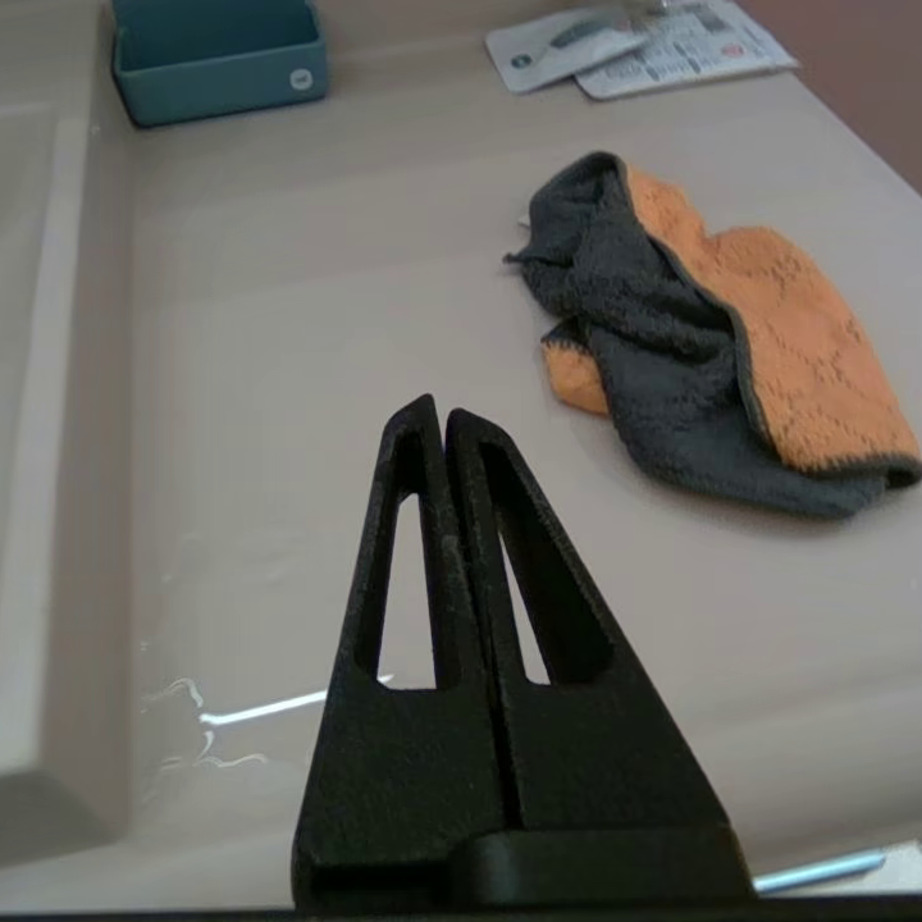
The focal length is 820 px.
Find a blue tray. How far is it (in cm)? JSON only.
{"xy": [213, 55], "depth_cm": 48.8}
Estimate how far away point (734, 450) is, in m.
0.285
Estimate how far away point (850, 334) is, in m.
0.311
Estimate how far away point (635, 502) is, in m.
0.293
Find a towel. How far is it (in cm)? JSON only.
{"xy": [708, 347], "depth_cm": 29.8}
